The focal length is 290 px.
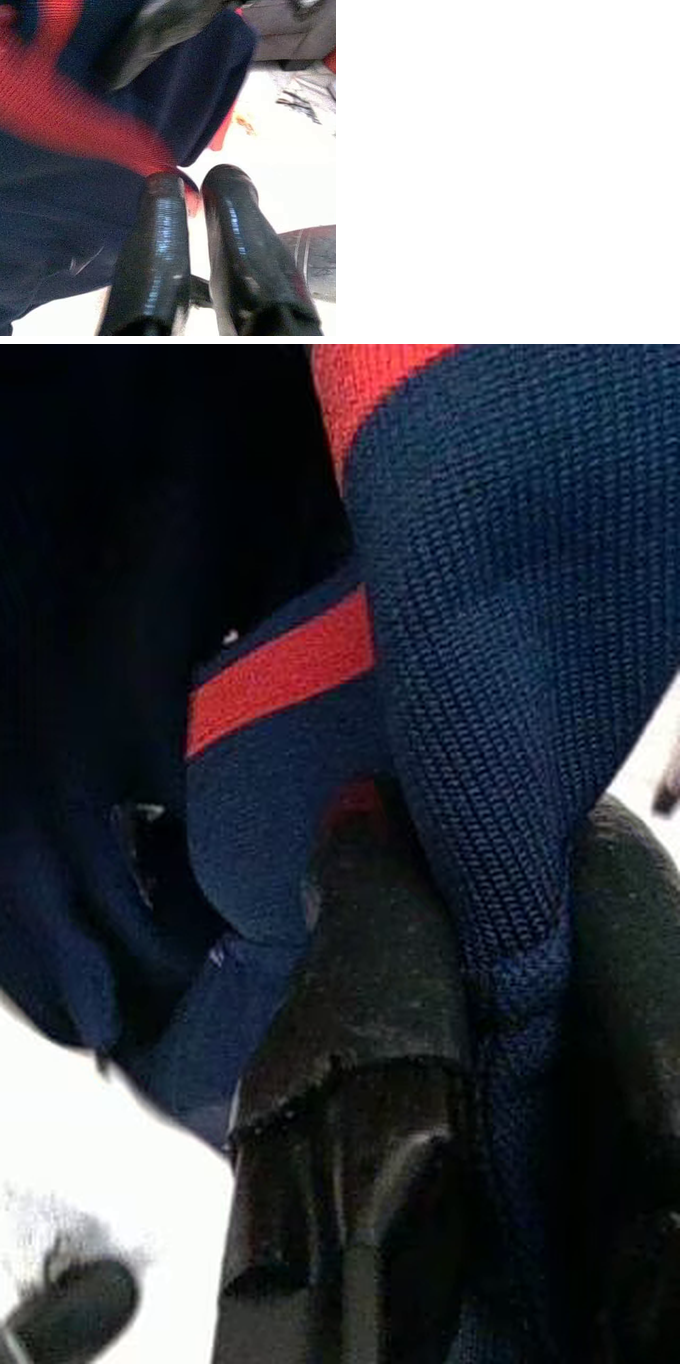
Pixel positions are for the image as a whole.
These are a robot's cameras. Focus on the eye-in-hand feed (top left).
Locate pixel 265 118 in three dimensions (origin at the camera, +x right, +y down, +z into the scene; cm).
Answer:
(37.3, -19.1, 107.3)

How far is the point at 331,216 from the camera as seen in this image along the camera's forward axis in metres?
0.893

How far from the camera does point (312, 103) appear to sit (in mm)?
1142

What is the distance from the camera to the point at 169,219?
0.067m

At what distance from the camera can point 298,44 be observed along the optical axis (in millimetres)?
1040

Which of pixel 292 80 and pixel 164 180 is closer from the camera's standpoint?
pixel 164 180

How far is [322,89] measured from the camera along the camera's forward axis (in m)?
1.192

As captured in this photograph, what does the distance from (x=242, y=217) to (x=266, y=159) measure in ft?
3.172

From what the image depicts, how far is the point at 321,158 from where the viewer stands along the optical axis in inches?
39.28

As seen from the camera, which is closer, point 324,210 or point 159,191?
point 159,191

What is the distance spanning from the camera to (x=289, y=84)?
119.3 centimetres

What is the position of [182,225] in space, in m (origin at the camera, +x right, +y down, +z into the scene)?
(0.003, 0.014, 0.068)

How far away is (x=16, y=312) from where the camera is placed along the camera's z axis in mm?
222

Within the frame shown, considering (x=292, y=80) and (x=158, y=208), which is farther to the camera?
(x=292, y=80)

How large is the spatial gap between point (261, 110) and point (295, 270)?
111.6 cm

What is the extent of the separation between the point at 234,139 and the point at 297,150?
0.767ft

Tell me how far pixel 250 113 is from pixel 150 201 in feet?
3.536

